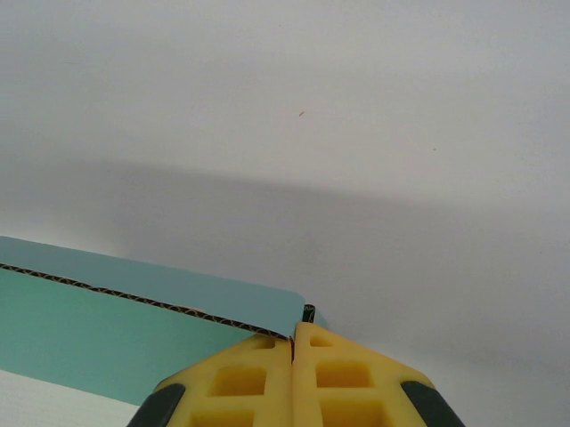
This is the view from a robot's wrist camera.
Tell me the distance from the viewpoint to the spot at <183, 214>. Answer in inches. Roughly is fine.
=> 10 inches
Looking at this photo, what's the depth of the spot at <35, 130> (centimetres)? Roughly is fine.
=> 29 centimetres
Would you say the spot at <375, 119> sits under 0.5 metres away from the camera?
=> Yes
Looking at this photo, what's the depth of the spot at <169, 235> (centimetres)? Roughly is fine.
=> 24 centimetres
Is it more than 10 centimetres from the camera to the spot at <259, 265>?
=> Yes
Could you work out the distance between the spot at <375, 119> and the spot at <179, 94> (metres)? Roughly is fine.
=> 0.16 metres
